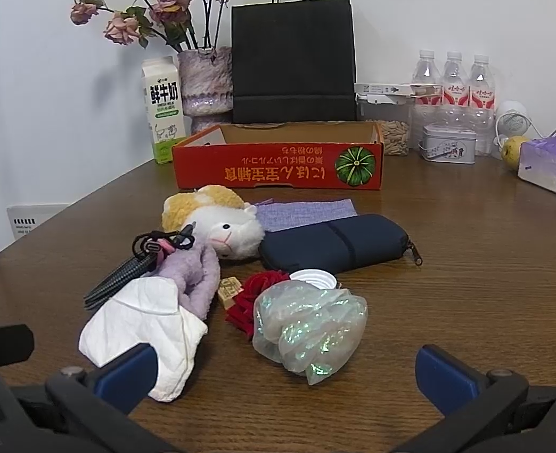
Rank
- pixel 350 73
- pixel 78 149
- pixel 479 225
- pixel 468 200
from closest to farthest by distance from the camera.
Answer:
pixel 479 225, pixel 468 200, pixel 350 73, pixel 78 149

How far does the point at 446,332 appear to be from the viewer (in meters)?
0.265

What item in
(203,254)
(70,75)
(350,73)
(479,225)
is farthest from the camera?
(70,75)

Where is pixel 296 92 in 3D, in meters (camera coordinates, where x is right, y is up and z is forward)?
(0.035, 0.267, 0.759)

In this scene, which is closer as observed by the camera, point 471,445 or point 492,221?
point 471,445

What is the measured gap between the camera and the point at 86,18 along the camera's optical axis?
2.342ft

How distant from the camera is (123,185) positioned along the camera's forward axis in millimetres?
695

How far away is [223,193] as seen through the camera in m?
0.431

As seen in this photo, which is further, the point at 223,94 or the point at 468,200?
the point at 223,94

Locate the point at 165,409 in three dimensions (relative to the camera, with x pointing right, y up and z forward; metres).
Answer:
(-0.069, -0.110, 0.216)

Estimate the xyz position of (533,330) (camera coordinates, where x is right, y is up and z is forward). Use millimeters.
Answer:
(197, -77, 252)

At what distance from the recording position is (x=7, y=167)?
45.49 inches

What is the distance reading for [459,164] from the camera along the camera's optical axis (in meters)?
0.694

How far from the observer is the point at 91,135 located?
1030mm

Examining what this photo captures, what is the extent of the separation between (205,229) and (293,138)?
46.7cm

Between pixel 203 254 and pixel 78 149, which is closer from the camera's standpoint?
pixel 203 254

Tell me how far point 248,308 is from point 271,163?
345 millimetres

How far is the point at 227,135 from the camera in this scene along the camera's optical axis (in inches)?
31.67

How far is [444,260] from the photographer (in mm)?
363

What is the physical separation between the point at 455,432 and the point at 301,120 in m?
0.758

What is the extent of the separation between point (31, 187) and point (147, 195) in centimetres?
82.9

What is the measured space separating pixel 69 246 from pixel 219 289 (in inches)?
10.25

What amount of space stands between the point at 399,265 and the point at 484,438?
307mm
